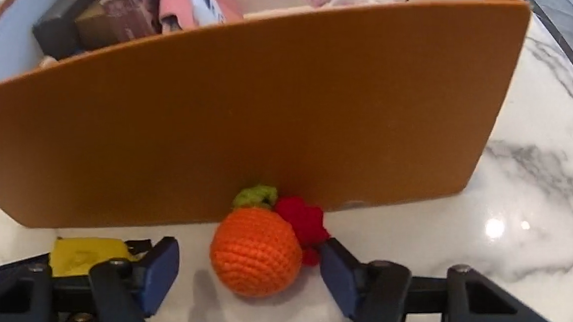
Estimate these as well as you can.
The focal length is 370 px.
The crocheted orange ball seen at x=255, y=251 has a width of 0.04 meters.
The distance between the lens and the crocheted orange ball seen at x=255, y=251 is 0.15 meters.
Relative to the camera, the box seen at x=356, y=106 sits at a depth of 0.13 meters.
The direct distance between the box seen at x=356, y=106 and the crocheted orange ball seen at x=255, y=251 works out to 0.07 meters.
